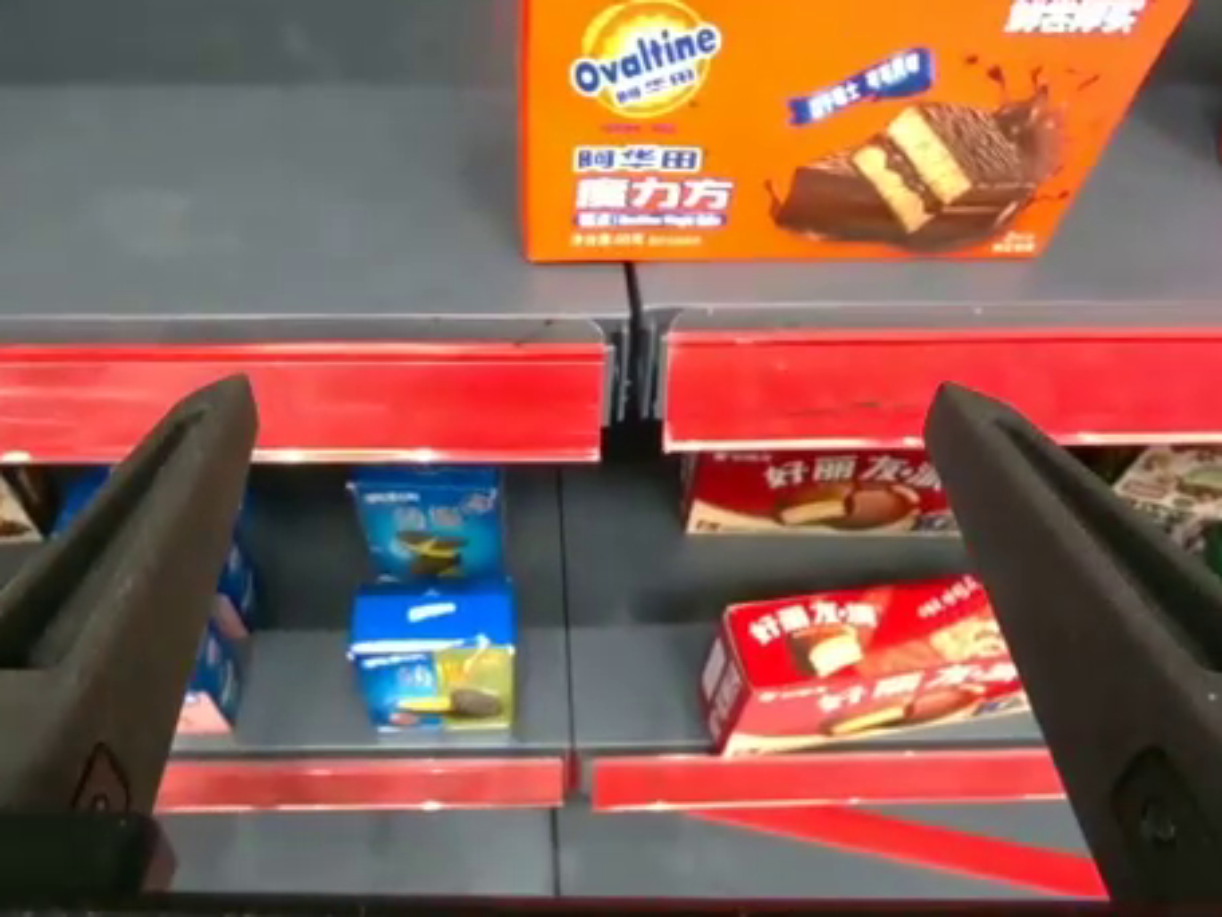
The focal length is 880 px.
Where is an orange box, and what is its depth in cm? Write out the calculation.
Location: (797, 103)
Endpoints: (523, 105), (1126, 105)
Size in pixels = 1126 − 523 = 603 px
Actual size ≈ 17.4 cm
Depth = focal length × actual size / size in pixels = 880 × 17.4 / 603 = 25.4 cm
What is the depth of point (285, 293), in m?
0.29
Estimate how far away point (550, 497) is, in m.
0.68
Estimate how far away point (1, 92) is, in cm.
35.8
